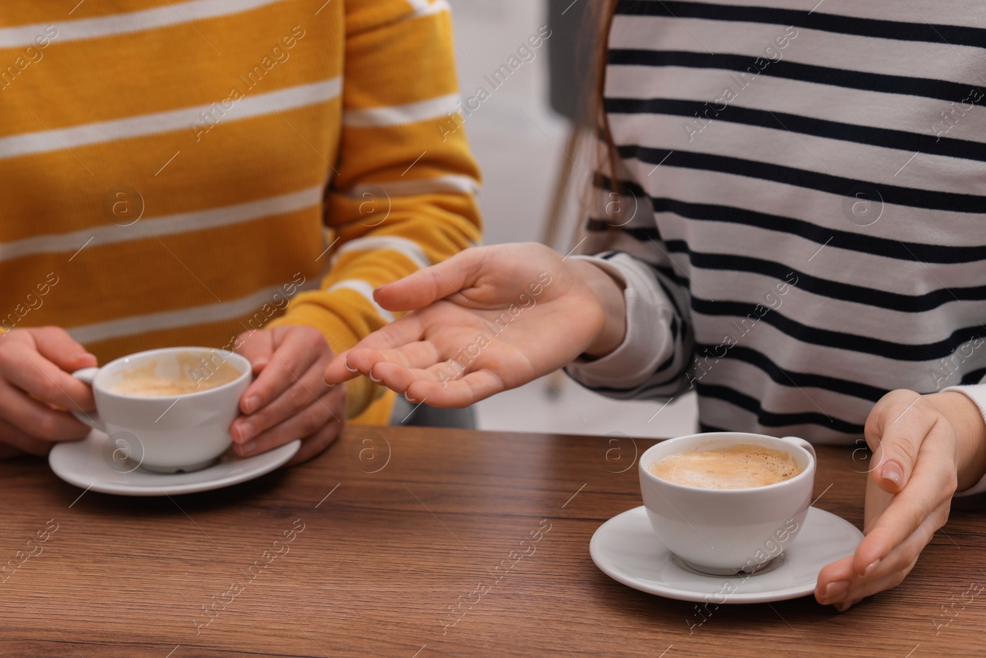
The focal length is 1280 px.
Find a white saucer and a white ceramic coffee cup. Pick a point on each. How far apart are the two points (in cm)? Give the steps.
White saucer: pixel (673, 582), depth ≈ 69.9 cm
White ceramic coffee cup: pixel (167, 416), depth ≈ 82.0 cm
Gap across the image ≈ 31.7 cm
Depth gap = 82.0 - 69.9 = 12.1 cm
Distance = √(gap across the image² + depth gap²) = √(31.7² + 12.1²) = 33.9 cm
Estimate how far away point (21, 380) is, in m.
0.85
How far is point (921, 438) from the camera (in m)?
0.71
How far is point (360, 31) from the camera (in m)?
1.06
